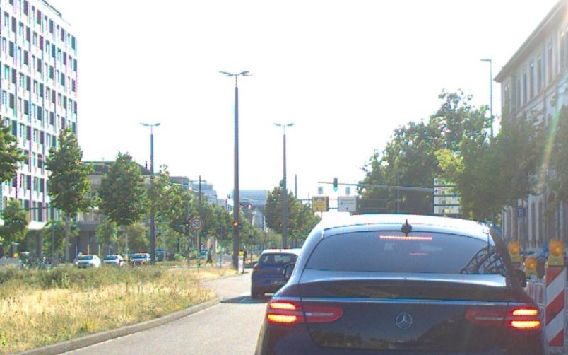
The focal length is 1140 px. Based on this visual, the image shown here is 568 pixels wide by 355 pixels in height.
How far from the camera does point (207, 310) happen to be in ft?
90.3

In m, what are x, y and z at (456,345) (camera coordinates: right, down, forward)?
(1.04, 0.97, 6.81)

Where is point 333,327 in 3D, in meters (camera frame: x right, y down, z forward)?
(0.30, 0.88, 7.05)

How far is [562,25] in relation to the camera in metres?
53.6

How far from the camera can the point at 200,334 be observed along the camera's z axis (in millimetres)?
20133

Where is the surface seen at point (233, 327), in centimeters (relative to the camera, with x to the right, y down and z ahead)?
(-95, 272, 2190)

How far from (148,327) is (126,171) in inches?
1196

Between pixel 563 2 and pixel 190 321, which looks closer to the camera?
pixel 190 321

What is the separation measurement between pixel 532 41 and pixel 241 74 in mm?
21663

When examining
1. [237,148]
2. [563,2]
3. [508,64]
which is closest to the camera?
[563,2]

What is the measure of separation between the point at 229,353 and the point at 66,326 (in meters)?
3.59

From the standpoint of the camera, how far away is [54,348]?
1571 cm

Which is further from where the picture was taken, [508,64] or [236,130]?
[236,130]

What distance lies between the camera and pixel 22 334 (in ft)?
58.9

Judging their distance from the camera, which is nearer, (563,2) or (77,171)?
(77,171)

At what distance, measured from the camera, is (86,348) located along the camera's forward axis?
17.0 m

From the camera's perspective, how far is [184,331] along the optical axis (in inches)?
811

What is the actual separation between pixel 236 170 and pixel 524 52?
68.7 feet

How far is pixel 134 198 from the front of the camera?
5111 cm

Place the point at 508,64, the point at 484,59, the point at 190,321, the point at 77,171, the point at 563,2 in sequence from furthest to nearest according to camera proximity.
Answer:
the point at 508,64 > the point at 484,59 > the point at 563,2 > the point at 77,171 > the point at 190,321

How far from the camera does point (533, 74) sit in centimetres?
6201

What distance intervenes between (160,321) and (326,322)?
15286 mm

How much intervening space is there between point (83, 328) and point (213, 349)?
331 centimetres
